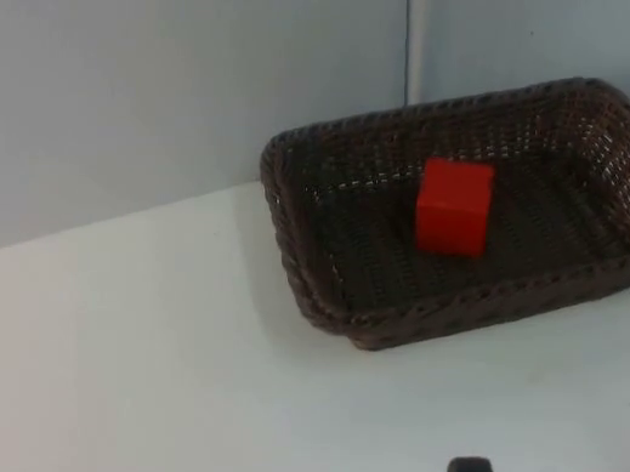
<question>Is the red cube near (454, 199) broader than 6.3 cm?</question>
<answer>No</answer>
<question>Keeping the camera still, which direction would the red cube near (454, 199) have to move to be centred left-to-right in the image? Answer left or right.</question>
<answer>Left</answer>
